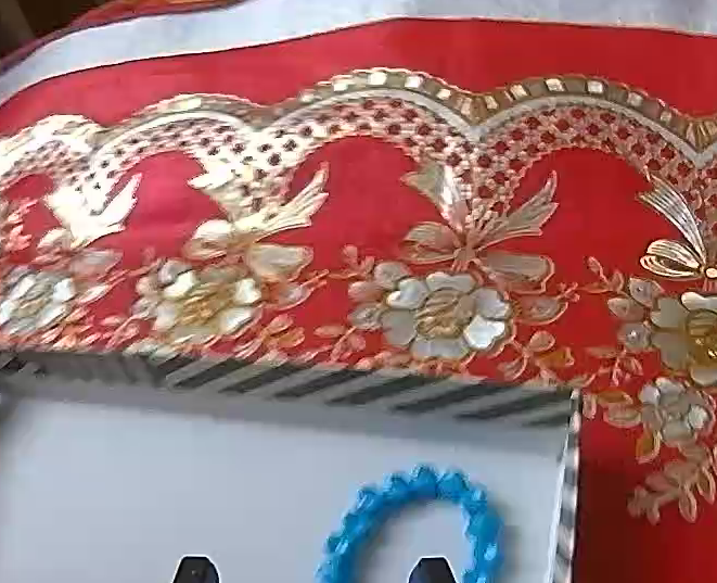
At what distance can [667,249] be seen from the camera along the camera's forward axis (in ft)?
0.88

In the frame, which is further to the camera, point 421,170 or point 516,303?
point 421,170

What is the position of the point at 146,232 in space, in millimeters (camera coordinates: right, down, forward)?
(-110, -33, 340)

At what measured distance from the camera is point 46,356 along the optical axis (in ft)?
0.81

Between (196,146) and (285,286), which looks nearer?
(285,286)

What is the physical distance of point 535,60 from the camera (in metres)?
0.31

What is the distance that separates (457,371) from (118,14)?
1.150 ft

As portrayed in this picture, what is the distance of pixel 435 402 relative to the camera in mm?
207

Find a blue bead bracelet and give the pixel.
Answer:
(411, 564)

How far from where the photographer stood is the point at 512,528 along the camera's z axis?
195 millimetres

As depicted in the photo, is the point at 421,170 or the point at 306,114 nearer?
the point at 421,170

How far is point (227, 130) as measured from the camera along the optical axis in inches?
13.65

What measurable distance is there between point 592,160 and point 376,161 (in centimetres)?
10.1

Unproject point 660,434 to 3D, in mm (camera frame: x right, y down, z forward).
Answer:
(105, 46, 212)

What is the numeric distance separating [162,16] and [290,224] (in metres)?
0.20

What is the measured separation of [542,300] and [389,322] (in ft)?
0.21

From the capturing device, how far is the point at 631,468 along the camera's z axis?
20.6 centimetres

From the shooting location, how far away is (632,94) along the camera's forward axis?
29.8cm
